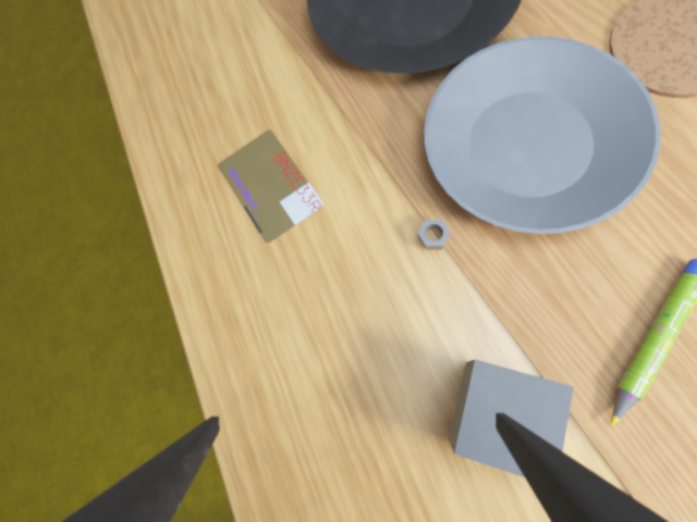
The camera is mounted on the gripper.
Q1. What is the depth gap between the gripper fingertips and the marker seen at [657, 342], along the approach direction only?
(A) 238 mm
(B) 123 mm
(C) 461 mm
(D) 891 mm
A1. B

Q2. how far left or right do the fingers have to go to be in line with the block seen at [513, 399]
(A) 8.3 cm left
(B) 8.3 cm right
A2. B

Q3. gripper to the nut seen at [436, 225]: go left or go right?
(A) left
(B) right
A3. B

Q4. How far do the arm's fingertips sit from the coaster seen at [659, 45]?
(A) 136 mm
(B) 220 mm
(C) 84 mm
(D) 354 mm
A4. D

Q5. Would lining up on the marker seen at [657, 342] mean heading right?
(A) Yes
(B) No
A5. A

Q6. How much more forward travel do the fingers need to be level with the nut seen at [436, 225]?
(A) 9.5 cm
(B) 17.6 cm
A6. B

